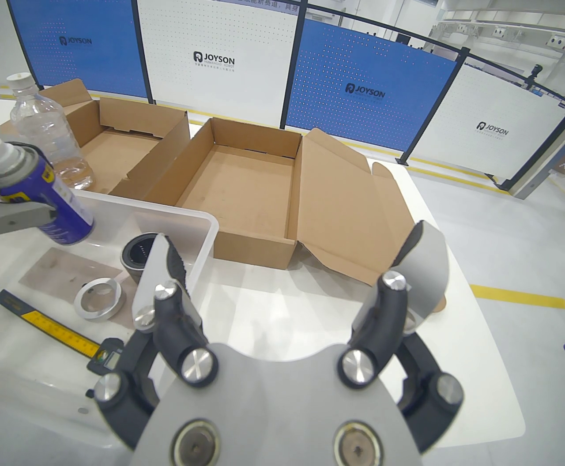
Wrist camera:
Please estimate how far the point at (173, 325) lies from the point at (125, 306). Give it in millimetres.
approximately 241 mm
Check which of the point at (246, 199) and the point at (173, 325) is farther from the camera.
the point at (246, 199)
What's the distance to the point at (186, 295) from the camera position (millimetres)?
approximately 83 mm
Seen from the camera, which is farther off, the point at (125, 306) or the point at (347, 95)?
the point at (347, 95)
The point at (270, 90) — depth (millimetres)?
approximately 2104 mm
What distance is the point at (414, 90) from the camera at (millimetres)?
approximately 1934 mm
